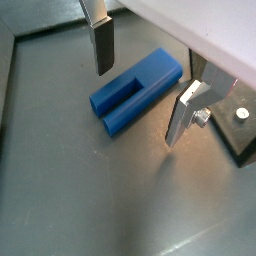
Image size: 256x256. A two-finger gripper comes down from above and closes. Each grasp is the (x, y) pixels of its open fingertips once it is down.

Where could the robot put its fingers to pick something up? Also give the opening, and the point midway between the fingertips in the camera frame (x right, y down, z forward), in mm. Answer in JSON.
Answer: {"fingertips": [[112, 70], [181, 107]], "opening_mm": 88, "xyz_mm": [22, -35, 177]}

